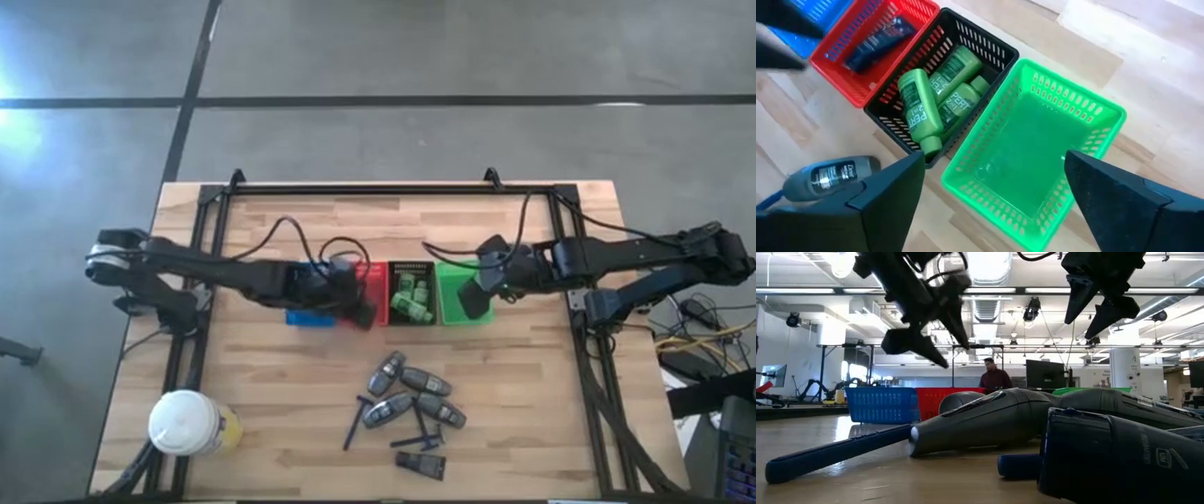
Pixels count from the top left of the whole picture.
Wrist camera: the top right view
The lateral offset of the green basket at pixel column 1085, row 105 from the gripper fingertips is 3.8 inches to the right.
Aligning the fingers with the black basket at pixel column 987, row 42, as seen in the wrist camera, takes a vertical move of 2.1 inches up.
The remaining forward travel before the fingers are even with the green basket at pixel column 1085, row 105 is 4.9 inches.
The axial distance from the jaws to the black basket at pixel column 987, row 42 is 7.0 inches.
